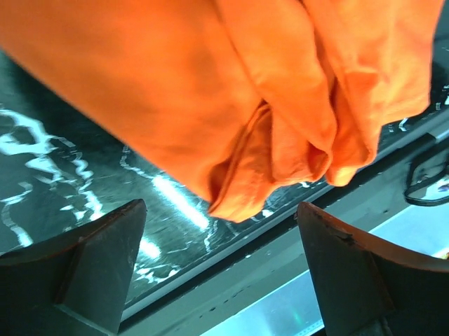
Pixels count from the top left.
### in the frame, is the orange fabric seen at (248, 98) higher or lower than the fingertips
Higher.

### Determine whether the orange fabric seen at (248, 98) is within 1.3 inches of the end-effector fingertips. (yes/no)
No.

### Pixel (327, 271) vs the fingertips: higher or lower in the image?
Lower.

